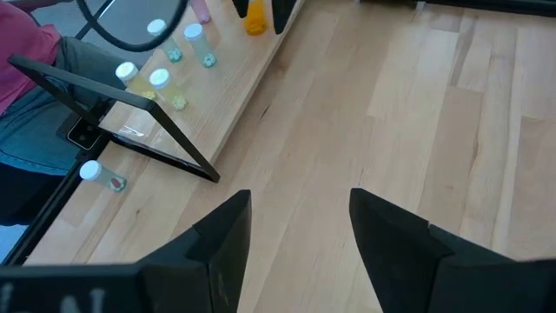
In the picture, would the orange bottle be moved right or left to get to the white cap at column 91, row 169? Left.
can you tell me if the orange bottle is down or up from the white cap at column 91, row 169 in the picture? Up.
